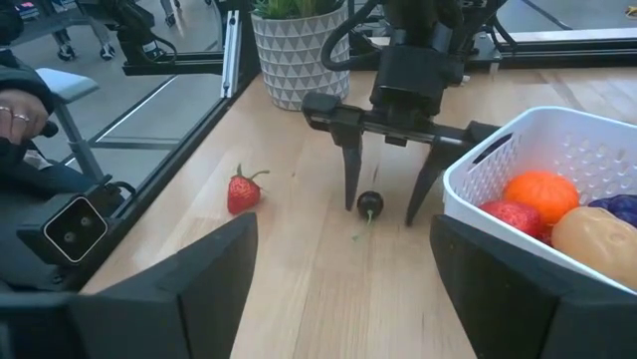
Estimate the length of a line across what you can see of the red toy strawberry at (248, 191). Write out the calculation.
Actual size: about 3.2 cm
Edges: (229, 185), (260, 195)
Apparent size = sqrt((260 - 229)^2 + (195 - 185)^2) = 33 px
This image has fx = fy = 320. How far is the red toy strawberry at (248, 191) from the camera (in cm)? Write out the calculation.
Depth = focal length * actual size / apparent size = 320 * 3.2 / 33 = 31.0 cm
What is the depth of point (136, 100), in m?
2.902
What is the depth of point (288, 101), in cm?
46.8
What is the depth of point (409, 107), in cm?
25.4
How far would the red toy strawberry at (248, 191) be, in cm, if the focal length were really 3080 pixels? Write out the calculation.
Depth = focal length * actual size / apparent size = 3080 * 3.2 / 33 = 298.7 cm
